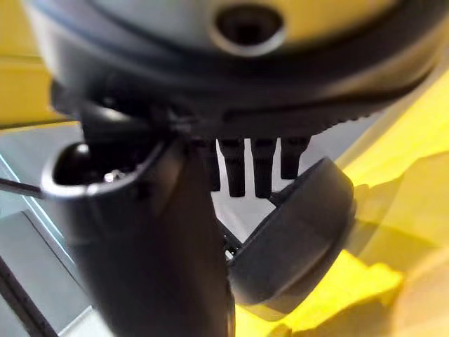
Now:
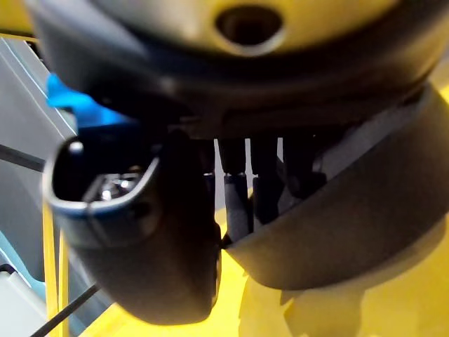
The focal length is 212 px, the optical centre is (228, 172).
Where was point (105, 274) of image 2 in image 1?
on the gripper
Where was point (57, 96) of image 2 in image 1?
moved
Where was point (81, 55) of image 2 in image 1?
on the gripper
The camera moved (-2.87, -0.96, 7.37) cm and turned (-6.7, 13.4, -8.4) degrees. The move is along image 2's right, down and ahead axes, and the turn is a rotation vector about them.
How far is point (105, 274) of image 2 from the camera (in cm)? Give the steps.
Match in image 1: it moves with the camera, so can't triangulate
Estimated depth ~ 6.0 cm
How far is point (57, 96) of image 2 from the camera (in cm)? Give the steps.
Match in image 1: it moved, so can't triangulate
Estimated depth ~ 5.5 cm
